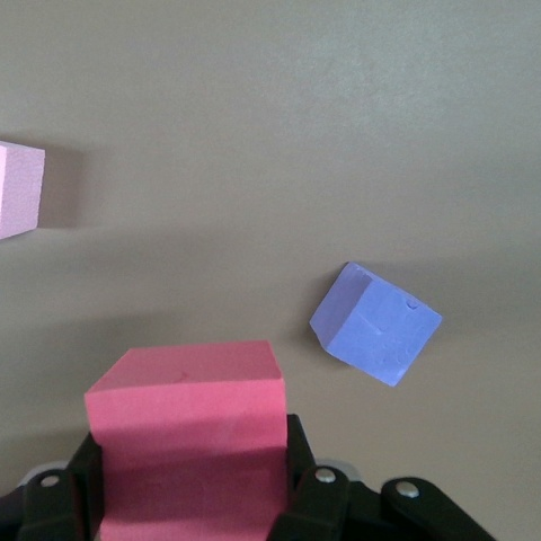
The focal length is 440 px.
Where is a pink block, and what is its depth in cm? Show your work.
Pixel: (186, 417)
Edge pixels: (104, 450), (286, 439)
Apparent size = sqrt((286 - 104)**2 + (450 - 439)**2) = 182 px
True size ~ 5.5 cm
Depth = focal length * true size / apparent size = 440 * 5.5 / 182 = 13.3 cm
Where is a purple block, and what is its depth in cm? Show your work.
Pixel: (369, 324)
Edge pixels: (327, 295), (416, 355)
Apparent size = sqrt((416 - 327)**2 + (355 - 295)**2) = 107 px
True size ~ 7.6 cm
Depth = focal length * true size / apparent size = 440 * 7.6 / 107 = 31.3 cm
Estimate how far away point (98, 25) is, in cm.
30.3
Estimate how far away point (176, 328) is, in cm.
35.8
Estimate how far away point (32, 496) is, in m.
0.106
